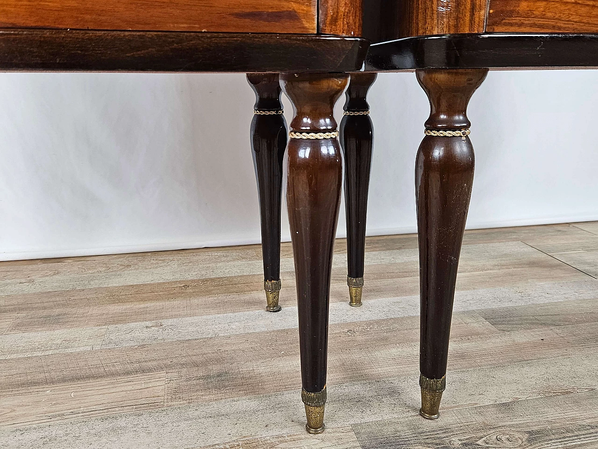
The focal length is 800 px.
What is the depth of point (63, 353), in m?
0.849
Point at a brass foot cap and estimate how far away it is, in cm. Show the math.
Pixel: (314, 410)
Edge pixels: (313, 393), (315, 433)
Size in the image = sqrt((315 - 313)**2 + (433 - 393)**2) = 40 px
Real size ~ 3.5 cm
Depth = focal length * real size / size in the image = 800 * 3.5 / 40 = 70.0 cm
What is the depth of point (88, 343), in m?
0.875
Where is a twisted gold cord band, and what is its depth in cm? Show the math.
Pixel: (313, 135)
Edge pixels: (288, 135), (338, 134)
Size in the image = sqrt((338 - 288)**2 + (135 - 134)**2) = 50 px
Real size ~ 3.8 cm
Depth = focal length * real size / size in the image = 800 * 3.8 / 50 = 60.8 cm
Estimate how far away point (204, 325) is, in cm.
92.3
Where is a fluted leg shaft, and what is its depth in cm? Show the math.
Pixel: (313, 220)
Edge pixels: (313, 74), (313, 433)
Size in the image = 433 - 74 = 359 px
Real size ~ 28.2 cm
Depth = focal length * real size / size in the image = 800 * 28.2 / 359 = 62.8 cm
